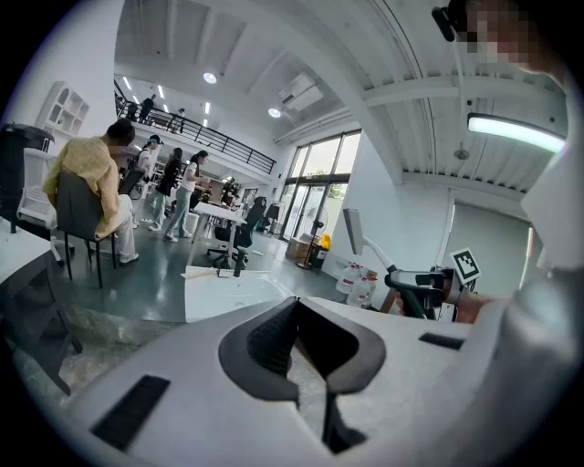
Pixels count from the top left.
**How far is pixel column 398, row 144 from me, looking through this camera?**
1.67 m

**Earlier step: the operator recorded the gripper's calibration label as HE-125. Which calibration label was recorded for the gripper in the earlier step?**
HE-125

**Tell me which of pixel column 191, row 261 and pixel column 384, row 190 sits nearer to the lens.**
pixel column 191, row 261

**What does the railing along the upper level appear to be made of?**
The railing appears to be made of dark metal.

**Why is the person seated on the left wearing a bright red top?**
The person seated on the left is not wearing a bright red top; the top is a yellowish, tan colour.

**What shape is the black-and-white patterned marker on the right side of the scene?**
The patterned marker is square.

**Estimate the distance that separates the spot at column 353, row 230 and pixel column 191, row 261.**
1.68 m

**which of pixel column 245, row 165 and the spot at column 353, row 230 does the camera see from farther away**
pixel column 245, row 165

